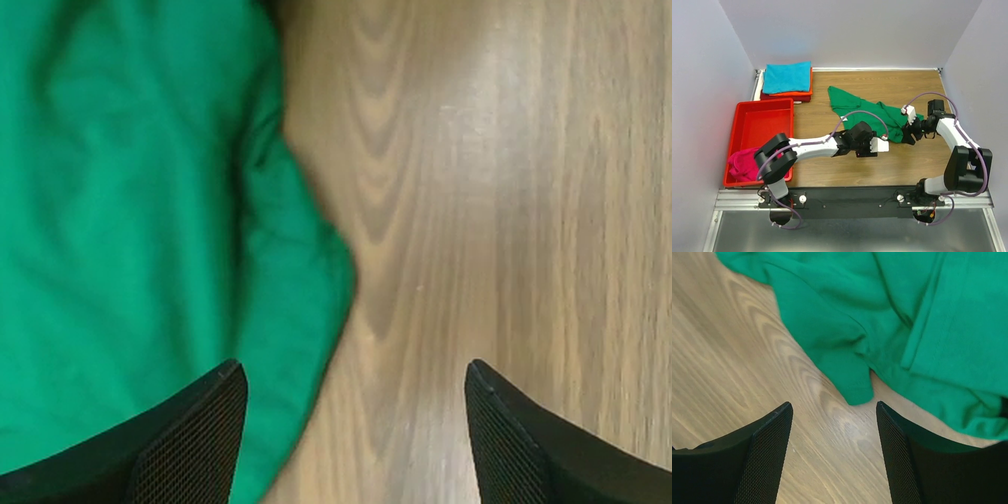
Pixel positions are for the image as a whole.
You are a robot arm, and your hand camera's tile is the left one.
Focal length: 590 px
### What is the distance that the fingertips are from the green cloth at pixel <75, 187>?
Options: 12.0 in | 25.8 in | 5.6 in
5.6 in

